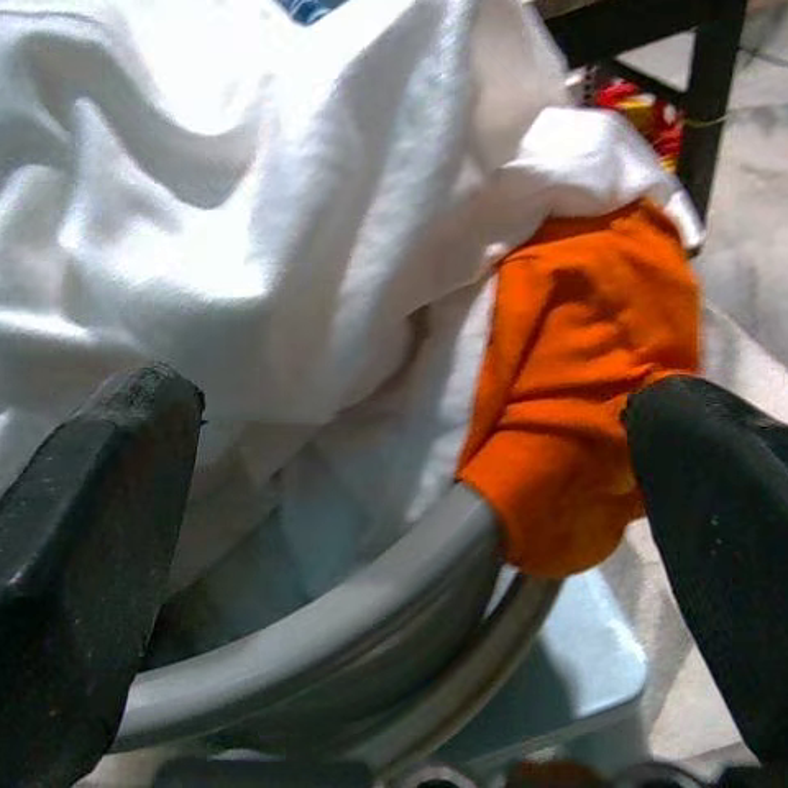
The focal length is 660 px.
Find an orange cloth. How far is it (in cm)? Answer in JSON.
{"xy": [578, 396], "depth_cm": 16.7}
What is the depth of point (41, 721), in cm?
6.1
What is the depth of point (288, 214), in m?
0.127
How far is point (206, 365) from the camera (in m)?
0.137
